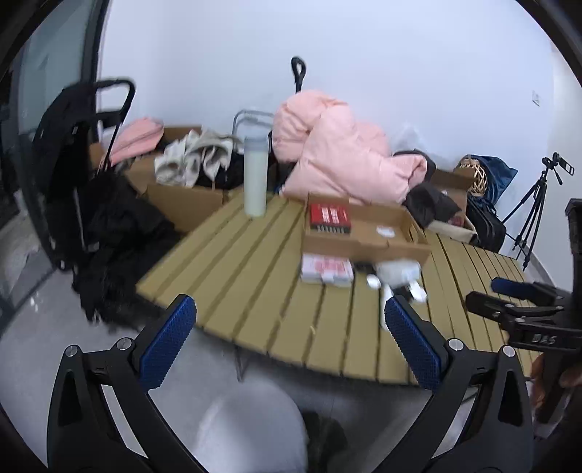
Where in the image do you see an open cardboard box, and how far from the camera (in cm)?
[367,243], 46.6 cm

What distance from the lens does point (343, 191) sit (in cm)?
65.4

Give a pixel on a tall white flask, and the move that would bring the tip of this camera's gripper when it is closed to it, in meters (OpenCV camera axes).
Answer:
(255, 178), offset (-0.084, -0.171, 0.429)

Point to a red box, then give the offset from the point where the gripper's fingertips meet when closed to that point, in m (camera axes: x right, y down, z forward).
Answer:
(329, 215), offset (0.109, -0.077, 0.466)

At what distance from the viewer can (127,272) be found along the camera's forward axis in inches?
23.69

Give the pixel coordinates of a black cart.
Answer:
(65, 148)

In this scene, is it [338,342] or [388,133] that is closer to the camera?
[338,342]

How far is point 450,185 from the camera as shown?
71.5cm

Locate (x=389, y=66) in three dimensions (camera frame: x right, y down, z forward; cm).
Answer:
(49.4, -81.7, 80.1)

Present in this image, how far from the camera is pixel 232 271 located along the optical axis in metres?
0.448

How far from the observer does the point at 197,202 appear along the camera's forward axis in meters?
0.747

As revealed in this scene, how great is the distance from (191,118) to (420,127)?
1335mm

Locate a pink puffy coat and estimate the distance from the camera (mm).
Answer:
(338, 153), 628 mm

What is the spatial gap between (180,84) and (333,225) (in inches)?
52.74

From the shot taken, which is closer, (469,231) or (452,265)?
(452,265)

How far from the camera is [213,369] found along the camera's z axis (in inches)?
26.62

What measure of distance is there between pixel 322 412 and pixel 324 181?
2.519 ft

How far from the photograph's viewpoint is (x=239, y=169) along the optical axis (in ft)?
2.606

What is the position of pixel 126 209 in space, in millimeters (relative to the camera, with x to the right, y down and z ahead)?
(-551, -75, 612)

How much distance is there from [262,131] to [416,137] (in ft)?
2.714

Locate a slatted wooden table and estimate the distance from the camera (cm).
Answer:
(262, 291), 41.1 cm

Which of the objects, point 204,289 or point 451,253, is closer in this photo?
point 204,289

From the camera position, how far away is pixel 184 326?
8.9 cm
